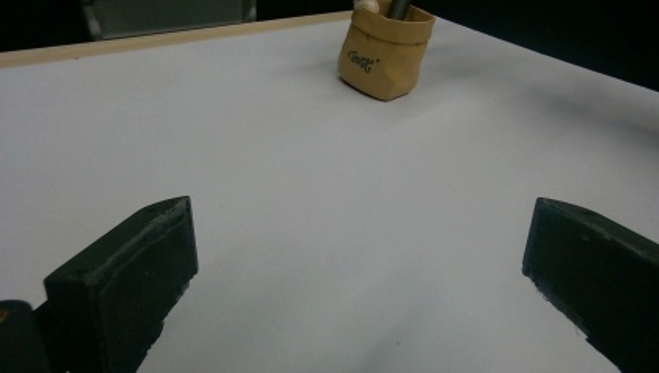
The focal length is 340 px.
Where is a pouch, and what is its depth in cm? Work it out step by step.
Position in the image: (387, 52)
Endpoints: (346, 36), (422, 58)
Apparent size = √((422 - 346)² + (58 - 36)²) = 79 px
Physical size ≈ 7.8 cm
Depth = focal length × physical size / apparent size = 340 × 7.8 / 79 = 33.6 cm
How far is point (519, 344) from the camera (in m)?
0.168
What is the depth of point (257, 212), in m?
0.208
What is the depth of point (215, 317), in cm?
15.6
